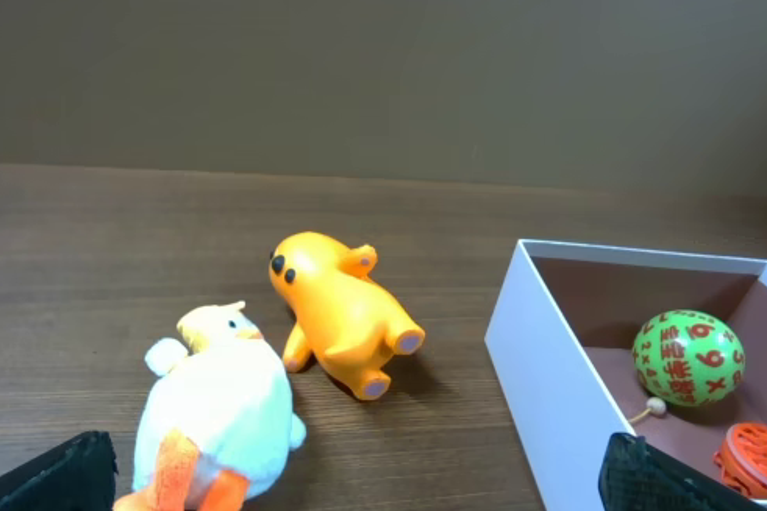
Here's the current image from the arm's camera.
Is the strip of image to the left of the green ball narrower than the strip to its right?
no
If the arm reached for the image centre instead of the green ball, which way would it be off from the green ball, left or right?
left
